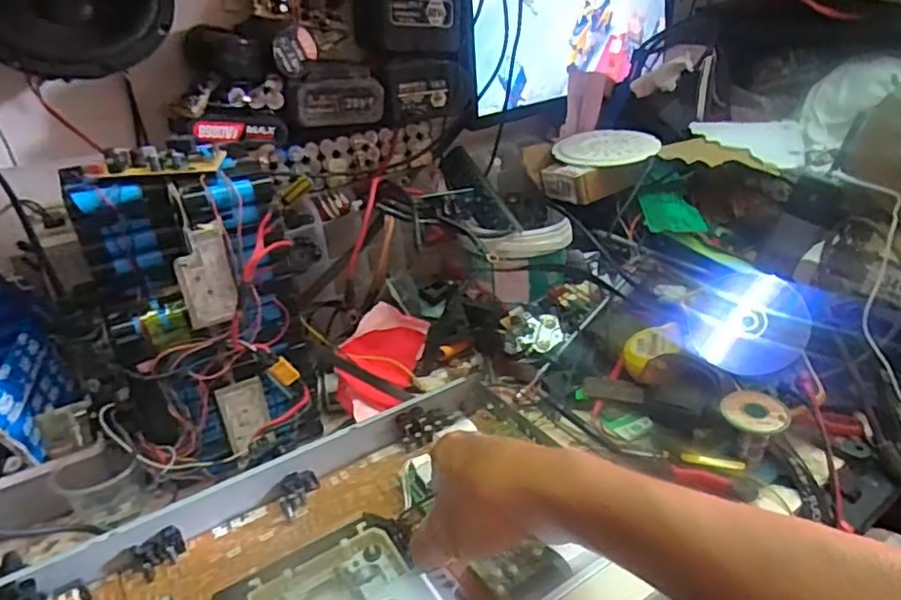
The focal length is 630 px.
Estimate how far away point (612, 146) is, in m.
0.88
